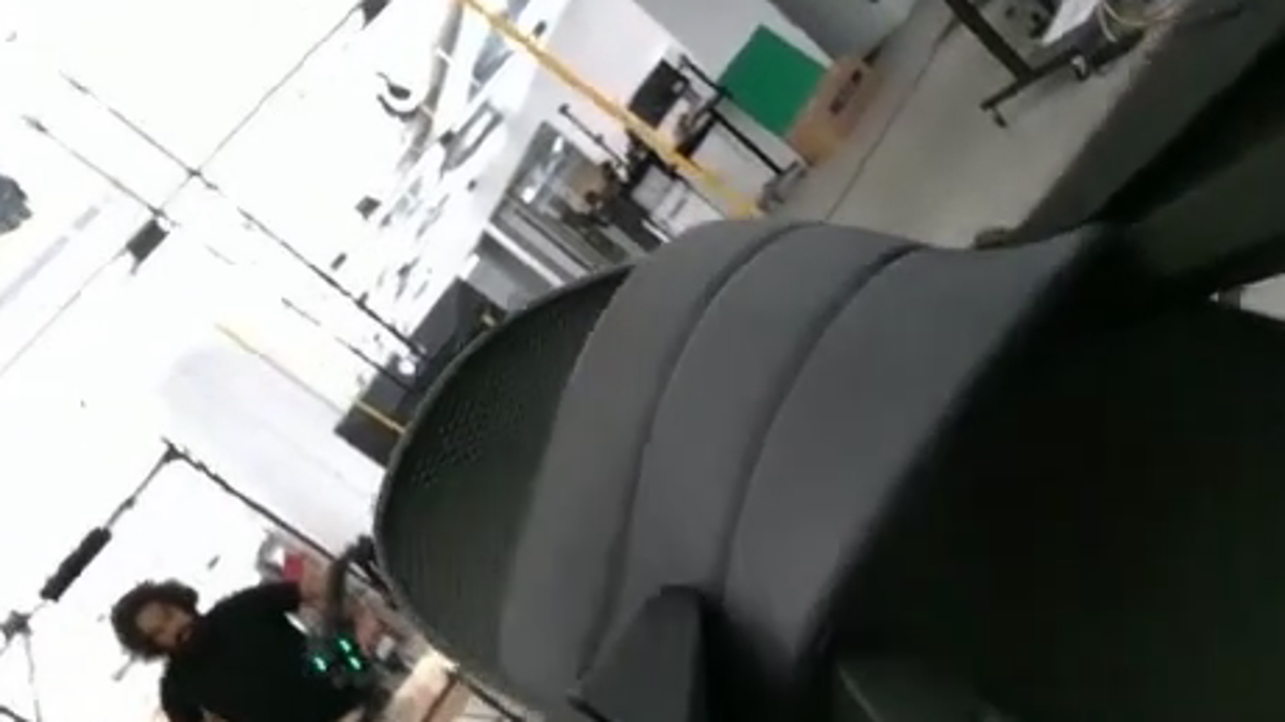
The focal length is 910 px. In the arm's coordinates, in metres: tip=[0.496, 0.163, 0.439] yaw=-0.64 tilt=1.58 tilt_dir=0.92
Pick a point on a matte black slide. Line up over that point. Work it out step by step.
Matte black slide: at (885, 427)
Spot straight below the gripper: (751, 620)
Offset right in the image ≈ 0.029 m
Offset up in the image ≈ -0.010 m, after correcting for the viewing angle (in raw pixels, the point is above the landing spot)
Image right, in the arm's axes = (cos(yaw), sin(yaw)) = (cos(-0.64), sin(-0.64)) = (0.802, -0.597)
Image up, in the arm's axes = (-sin(yaw), cos(yaw)) = (0.597, 0.802)
Move = offset right × image right + offset up × image up = 0.029 × (0.802, -0.597) + (-0.010) × (0.597, 0.802) = (0.017, -0.025) m
New position = tip + move = (0.496, 0.163) + (0.017, -0.025) = (0.513, 0.138) m
Distance to move = √(0.017² + (-0.025)²) = 0.030 m
Already lined up (within 0.02 m)? 0.030 ≥ 0.02, so no
